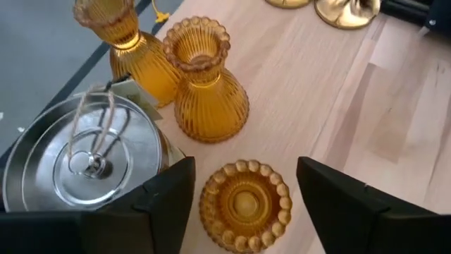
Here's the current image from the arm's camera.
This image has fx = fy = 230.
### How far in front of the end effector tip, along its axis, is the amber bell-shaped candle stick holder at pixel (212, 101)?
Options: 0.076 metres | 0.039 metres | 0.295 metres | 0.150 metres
0.076 metres

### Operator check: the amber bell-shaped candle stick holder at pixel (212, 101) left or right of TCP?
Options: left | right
left

